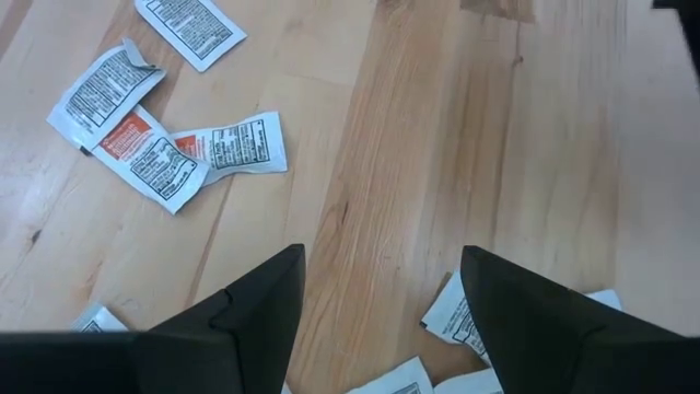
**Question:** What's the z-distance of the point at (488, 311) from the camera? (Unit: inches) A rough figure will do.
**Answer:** around 3 inches

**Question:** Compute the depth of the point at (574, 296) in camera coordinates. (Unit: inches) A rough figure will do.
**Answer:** around 3 inches

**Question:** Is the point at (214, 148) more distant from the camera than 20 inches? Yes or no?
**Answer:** no

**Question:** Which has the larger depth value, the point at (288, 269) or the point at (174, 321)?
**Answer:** the point at (288, 269)

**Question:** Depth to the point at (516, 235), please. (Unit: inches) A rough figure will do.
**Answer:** around 6 inches

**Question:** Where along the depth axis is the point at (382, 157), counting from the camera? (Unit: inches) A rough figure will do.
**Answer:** around 7 inches

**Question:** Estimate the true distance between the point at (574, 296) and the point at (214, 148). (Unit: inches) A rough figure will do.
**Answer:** around 6 inches

